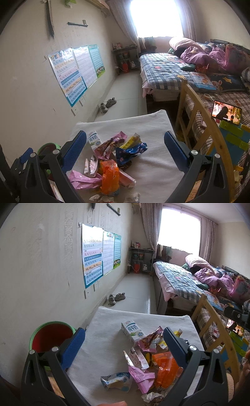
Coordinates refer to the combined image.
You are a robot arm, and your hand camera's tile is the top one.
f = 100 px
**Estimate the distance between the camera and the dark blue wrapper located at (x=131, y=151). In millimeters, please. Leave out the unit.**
297

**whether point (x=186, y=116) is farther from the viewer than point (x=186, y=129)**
Yep

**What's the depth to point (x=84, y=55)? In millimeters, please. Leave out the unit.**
1143

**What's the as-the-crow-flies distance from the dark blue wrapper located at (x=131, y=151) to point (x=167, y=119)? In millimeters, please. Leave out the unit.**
253

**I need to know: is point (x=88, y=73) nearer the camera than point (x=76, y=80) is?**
Nope

